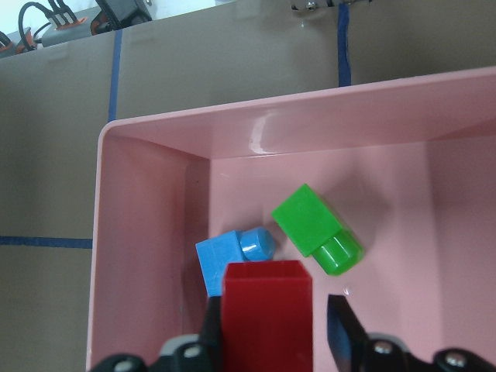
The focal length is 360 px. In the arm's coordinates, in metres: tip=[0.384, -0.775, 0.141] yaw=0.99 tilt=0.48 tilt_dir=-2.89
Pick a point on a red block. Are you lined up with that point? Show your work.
Red block: pixel (266, 317)
Where the gripper would land: (276, 315)
Gap right in the image ≈ 0.008 m, after correcting for the viewing angle (in raw pixels, the point is left of the landing spot)
Gap up in the image ≈ 0.005 m
Image right, in the arm's axes = (cos(yaw), sin(yaw)) = (cos(0.99), sin(0.99)) = (0.549, 0.836)
Image up, in the arm's axes = (-sin(yaw), cos(yaw)) = (-0.836, 0.549)
Move = gap right * image right + gap up * image up = 0.008 * (0.549, 0.836) + 0.005 * (-0.836, 0.549) = (0.000, 0.009) m
Target = tip + move = (0.384, -0.775) + (0.000, 0.009) = (0.384, -0.766) m
Distance to move = sqrt(0.000^2 + 0.009^2) = 0.009 m
Lined up (within 0.02 m)? 0.009 < 0.02, so yes
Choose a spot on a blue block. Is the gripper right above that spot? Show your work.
Blue block: pixel (235, 246)
Where the gripper would land: (276, 315)
Gap right in the image ≈ -0.064 m
Gap up in the image ≈ 0.036 m
Image right, in the arm's axes = (cos(yaw), sin(yaw)) = (cos(0.99), sin(0.99)) = (0.549, 0.836)
Image up, in the arm's axes = (-sin(yaw), cos(yaw)) = (-0.836, 0.549)
Move = gap right * image right + gap up * image up = -0.064 * (0.549, 0.836) + 0.036 * (-0.836, 0.549) = (-0.065, -0.034) m
Target = tip + move = (0.384, -0.775) + (-0.065, -0.034) = (0.319, -0.809) m
Distance to move = sqrt((-0.065)^2 + (-0.034)^2) = 0.073 m
Lined up (within 0.02 m)? 0.073 >= 0.02, so no
